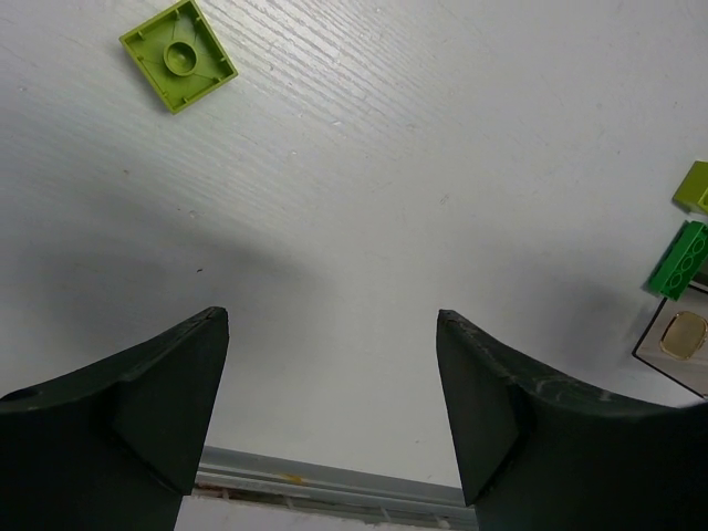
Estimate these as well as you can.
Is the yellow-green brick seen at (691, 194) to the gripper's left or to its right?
right

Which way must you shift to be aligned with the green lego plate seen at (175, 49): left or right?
left

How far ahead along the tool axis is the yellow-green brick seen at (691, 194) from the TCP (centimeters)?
17.1 centimetres

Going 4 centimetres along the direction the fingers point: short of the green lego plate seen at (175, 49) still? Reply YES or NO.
YES

